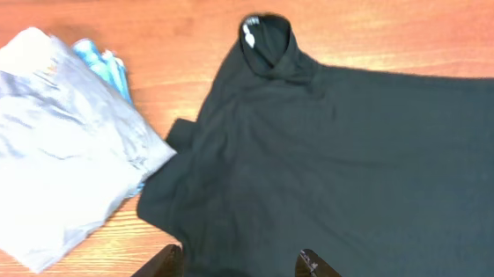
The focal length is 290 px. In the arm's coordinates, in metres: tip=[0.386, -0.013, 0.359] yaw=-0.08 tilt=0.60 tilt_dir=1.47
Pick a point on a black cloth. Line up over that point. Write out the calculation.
Black cloth: at (352, 164)
Where the gripper would land: (237, 213)
Offset right in the image ≈ 0.189 m
Offset up in the image ≈ 0.081 m
Image right, in the arm's axes = (cos(yaw), sin(yaw)) = (cos(-0.08), sin(-0.08)) = (0.997, -0.080)
Image up, in the arm's axes = (-sin(yaw), cos(yaw)) = (0.080, 0.997)
Move = offset right × image right + offset up × image up = 0.189 × (0.997, -0.080) + 0.081 × (0.080, 0.997) = (0.195, 0.066) m
New position = tip + move = (0.386, -0.013) + (0.195, 0.066) = (0.581, 0.053) m
Distance to move = √(0.195² + 0.066²) = 0.206 m
Lined up to begin with (within 0.02 m)? 0.206 ≥ 0.02, so no
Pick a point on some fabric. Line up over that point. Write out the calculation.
Fabric: at (61, 149)
Where the gripper would land: (237, 213)
Offset right in the image ≈ -0.239 m
Offset up in the image ≈ 0.087 m
Image right, in the arm's axes = (cos(yaw), sin(yaw)) = (cos(-0.08), sin(-0.08)) = (0.997, -0.080)
Image up, in the arm's axes = (-sin(yaw), cos(yaw)) = (0.080, 0.997)
Move = offset right × image right + offset up × image up = -0.239 × (0.997, -0.080) + 0.087 × (0.080, 0.997) = (-0.231, 0.106) m
New position = tip + move = (0.386, -0.013) + (-0.231, 0.106) = (0.155, 0.093) m
Distance to move = √((-0.231)² + 0.106²) = 0.254 m
Lined up to begin with (within 0.02 m)? 0.254 ≥ 0.02, so no
